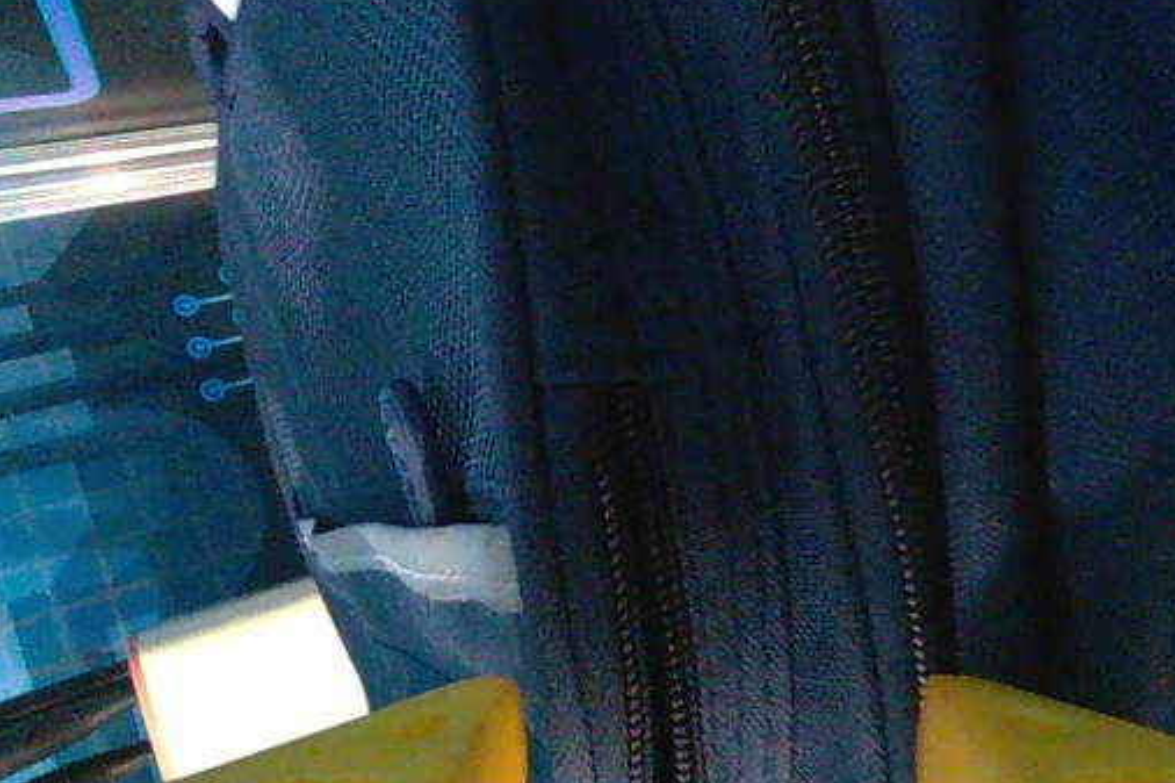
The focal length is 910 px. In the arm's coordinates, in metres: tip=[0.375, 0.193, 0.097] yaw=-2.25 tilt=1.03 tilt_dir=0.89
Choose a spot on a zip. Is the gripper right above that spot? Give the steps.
Zip: pixel (644, 568)
Spot straight below the gripper: (921, 629)
Error right in the picture ≈ -0.021 m
Error up in the picture ≈ 0.006 m
Picture right, in the arm's axes = (cos(yaw), sin(yaw)) = (cos(-2.25), sin(-2.25)) = (-0.628, -0.778)
Picture up, in the arm's axes = (-sin(yaw), cos(yaw)) = (0.778, -0.628)
Move = error right × picture right + error up × picture up = -0.021 × (-0.628, -0.778) + 0.006 × (0.778, -0.628) = (0.018, 0.013) m
Goal = tip + move = (0.375, 0.193) + (0.018, 0.013) = (0.393, 0.206) m
Length of the move = √(0.018² + 0.013²) = 0.022 m
Lined up (within 0.02 m)? 0.022 ≥ 0.02, so no
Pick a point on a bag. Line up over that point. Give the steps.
Bag: pixel (871, 235)
Spot straight below the gripper: (921, 629)
Error right in the picture ≈ -0.015 m
Error up in the picture ≈ 0.044 m
Picture right, in the arm's axes = (cos(yaw), sin(yaw)) = (cos(-2.25), sin(-2.25)) = (-0.628, -0.778)
Picture up, in the arm's axes = (-sin(yaw), cos(yaw)) = (0.778, -0.628)
Move = error right × picture right + error up × picture up = -0.015 × (-0.628, -0.778) + 0.044 × (0.778, -0.628) = (0.044, -0.016) m
Goal = tip + move = (0.375, 0.193) + (0.044, -0.016) = (0.419, 0.177) m
Length of the move = √(0.044² + (-0.016)²) = 0.047 m
Lined up already (within 0.02 m)? 0.047 ≥ 0.02, so no
